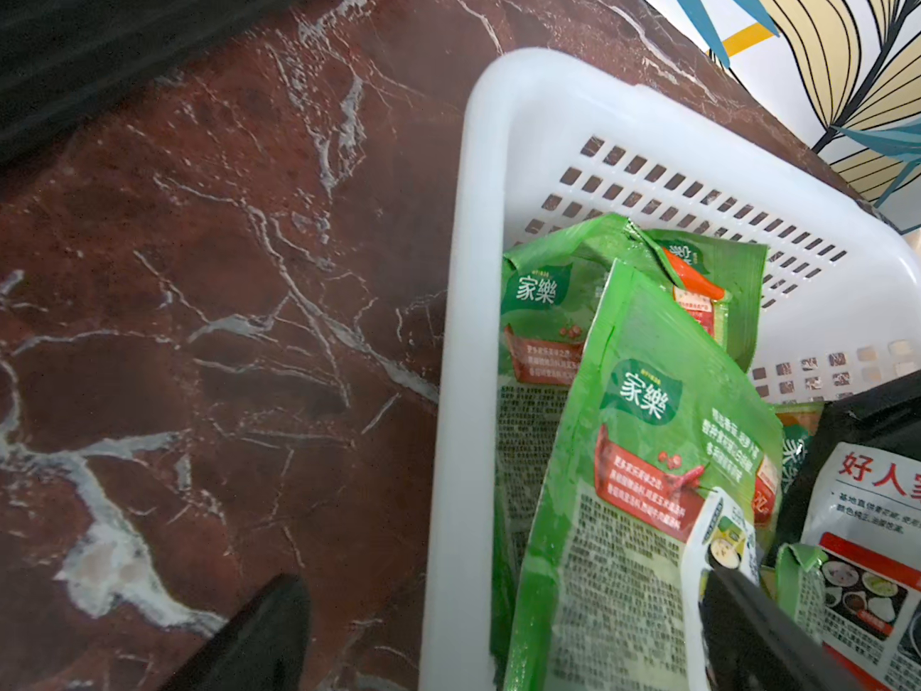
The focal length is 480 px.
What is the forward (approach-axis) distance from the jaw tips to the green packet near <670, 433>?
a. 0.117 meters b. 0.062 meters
b

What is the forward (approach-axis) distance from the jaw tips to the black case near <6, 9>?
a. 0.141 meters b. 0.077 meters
b

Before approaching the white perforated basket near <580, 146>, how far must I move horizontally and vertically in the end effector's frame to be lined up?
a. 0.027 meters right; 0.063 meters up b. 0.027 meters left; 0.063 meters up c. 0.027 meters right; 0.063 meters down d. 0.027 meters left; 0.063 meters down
a

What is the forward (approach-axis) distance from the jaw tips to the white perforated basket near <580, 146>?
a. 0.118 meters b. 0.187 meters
a

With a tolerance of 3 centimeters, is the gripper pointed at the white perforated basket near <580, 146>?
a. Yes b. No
b

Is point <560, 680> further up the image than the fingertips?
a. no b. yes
a

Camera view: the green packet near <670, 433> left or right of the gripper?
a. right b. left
a

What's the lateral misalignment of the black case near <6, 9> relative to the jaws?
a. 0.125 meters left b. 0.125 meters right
a

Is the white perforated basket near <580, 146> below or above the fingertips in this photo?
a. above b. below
a

